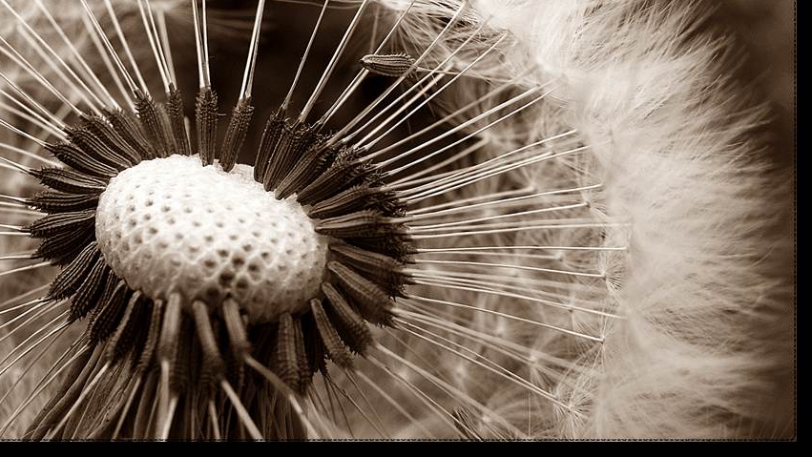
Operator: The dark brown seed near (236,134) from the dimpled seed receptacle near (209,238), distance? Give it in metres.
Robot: 0.006
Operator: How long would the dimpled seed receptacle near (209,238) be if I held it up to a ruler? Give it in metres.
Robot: 0.010
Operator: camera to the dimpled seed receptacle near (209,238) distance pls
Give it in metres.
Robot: 0.064
